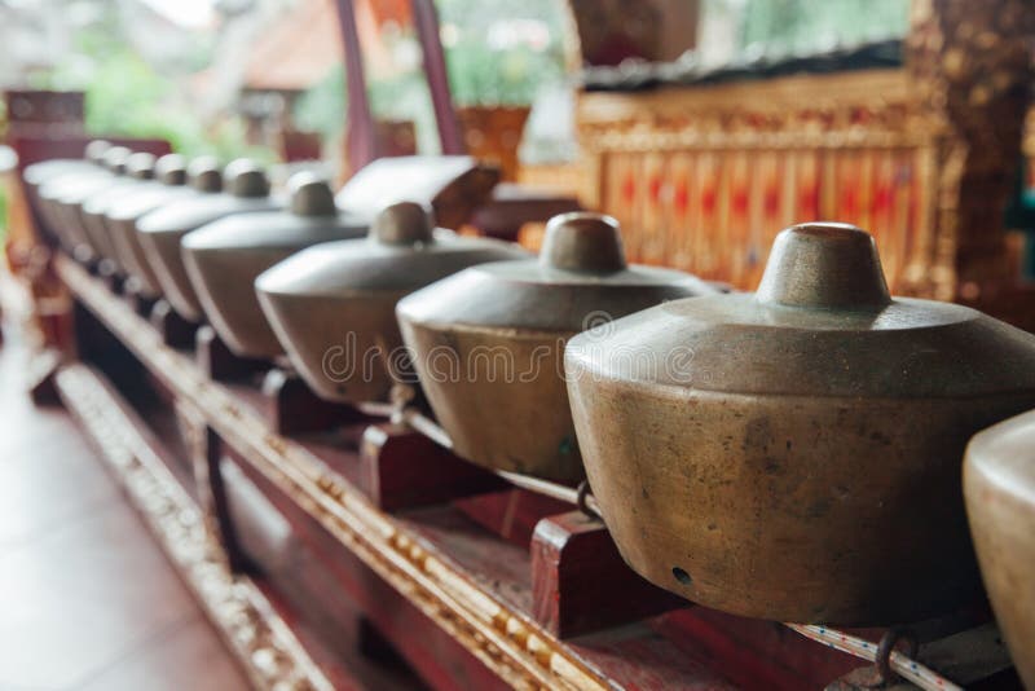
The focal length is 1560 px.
The estimated depth of the bronze kettle gong located at x=525, y=342 from the camera is 1028 millimetres.
In camera coordinates, the wooden support post located at x=586, y=579 has a depth of 1014 millimetres.
The photo places the spot at pixel x=745, y=489 at a depth of 827 millimetres.
The spot at pixel x=998, y=352 appears at a camera distance of 839 millimetres.
Measured from the camera, the spot at pixel x=312, y=281 is 1257 millimetres away.
